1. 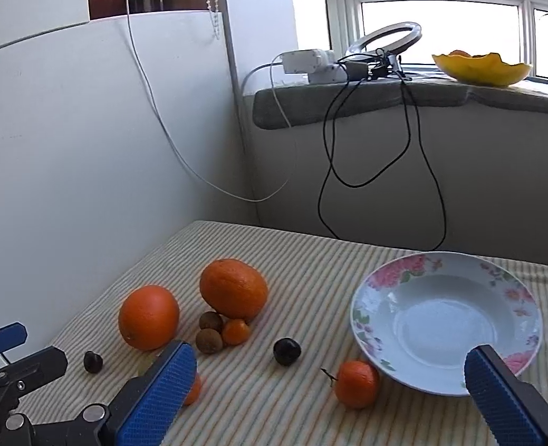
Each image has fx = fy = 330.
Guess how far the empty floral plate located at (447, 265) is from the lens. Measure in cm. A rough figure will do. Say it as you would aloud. Thirty-one centimetres.
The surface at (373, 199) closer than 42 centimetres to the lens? No.
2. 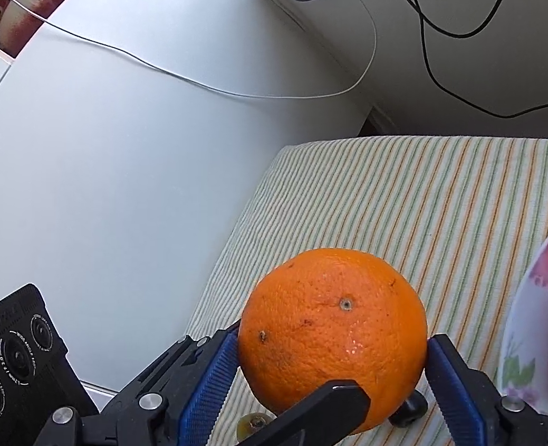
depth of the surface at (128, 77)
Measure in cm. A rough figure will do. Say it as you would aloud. Thirty-six centimetres.
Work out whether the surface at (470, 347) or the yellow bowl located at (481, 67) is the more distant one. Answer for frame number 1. The yellow bowl located at (481, 67).
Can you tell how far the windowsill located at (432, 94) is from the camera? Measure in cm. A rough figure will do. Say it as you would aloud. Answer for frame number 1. Forty-seven centimetres.
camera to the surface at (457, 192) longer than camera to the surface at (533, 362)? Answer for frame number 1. Yes.
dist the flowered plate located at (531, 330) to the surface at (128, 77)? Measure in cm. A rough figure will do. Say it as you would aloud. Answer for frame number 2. Forty-six centimetres.
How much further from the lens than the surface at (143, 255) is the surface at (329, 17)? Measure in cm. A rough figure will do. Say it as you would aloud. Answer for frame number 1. Fifty-eight centimetres.
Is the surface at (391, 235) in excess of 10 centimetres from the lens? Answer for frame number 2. Yes.
